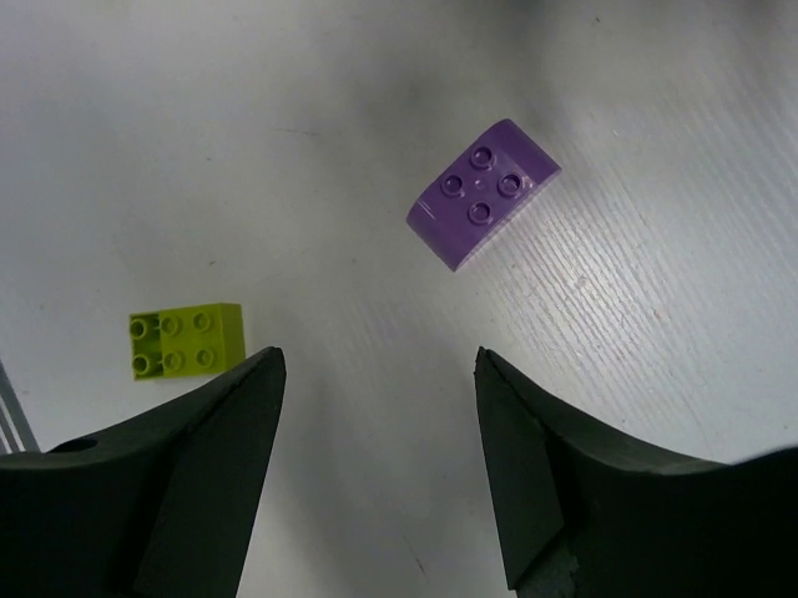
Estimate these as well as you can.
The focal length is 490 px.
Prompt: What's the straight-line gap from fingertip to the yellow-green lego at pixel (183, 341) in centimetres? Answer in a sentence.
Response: The yellow-green lego at pixel (183, 341) is 11.6 centimeters away.

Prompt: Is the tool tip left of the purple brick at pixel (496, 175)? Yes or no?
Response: yes

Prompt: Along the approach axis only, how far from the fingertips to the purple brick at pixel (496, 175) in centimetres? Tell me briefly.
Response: 8.4 centimeters in the pointing direction.

